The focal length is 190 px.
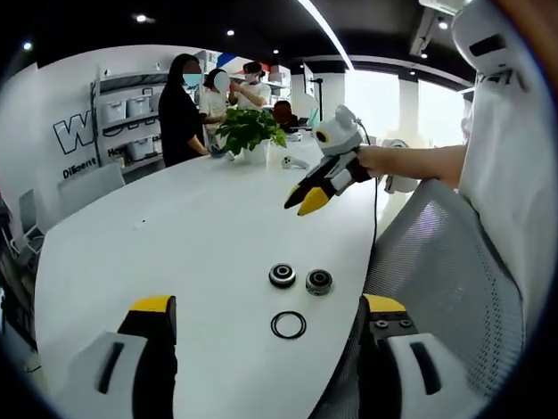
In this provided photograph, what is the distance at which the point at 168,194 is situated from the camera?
2.107 feet

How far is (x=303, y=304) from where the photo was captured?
9.99 inches

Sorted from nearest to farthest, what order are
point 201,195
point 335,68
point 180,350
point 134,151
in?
1. point 180,350
2. point 201,195
3. point 134,151
4. point 335,68

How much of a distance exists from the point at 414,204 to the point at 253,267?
0.324m

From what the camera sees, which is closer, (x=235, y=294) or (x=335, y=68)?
(x=235, y=294)

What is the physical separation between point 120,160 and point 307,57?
5.078 m

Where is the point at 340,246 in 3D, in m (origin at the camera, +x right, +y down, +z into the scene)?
(0.127, 0.076, 0.371)

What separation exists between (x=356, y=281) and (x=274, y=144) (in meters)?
1.375

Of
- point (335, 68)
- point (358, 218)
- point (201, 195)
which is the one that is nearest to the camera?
point (358, 218)

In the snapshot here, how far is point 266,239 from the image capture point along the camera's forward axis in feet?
1.313

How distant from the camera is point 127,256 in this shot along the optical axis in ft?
1.075

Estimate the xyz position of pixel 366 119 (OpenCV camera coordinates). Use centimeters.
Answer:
(254.9, -261.2, 457.3)

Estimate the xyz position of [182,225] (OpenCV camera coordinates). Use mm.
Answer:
(-253, 43, 448)

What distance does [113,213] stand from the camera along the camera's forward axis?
0.522 meters

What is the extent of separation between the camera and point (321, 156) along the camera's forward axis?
3.633ft

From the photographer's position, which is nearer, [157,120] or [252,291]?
[252,291]

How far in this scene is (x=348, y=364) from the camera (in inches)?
6.55

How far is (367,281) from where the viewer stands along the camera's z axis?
304 mm

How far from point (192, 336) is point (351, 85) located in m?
6.136

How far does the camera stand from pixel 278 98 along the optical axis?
402.3 centimetres

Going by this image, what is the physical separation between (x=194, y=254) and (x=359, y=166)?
14.25 inches

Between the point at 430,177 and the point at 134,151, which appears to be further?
the point at 134,151

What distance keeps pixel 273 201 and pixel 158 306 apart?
490mm
